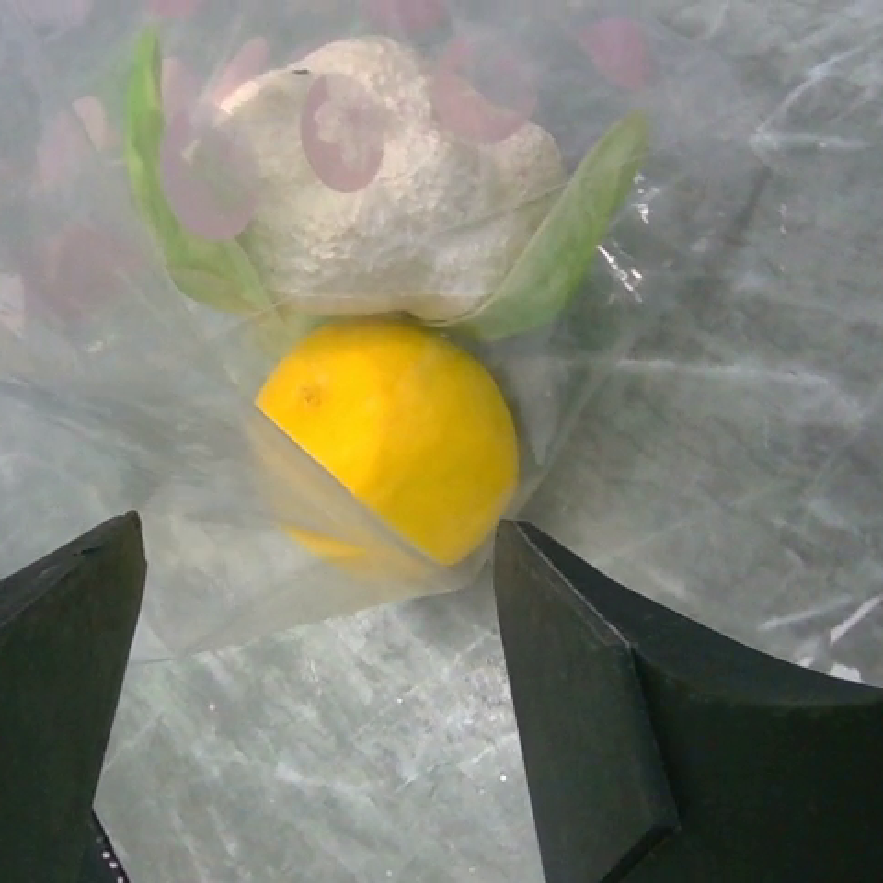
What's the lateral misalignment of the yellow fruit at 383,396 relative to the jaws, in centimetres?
1.4 centimetres to the right
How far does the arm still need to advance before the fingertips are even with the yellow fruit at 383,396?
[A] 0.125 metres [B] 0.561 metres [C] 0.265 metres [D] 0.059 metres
[D]
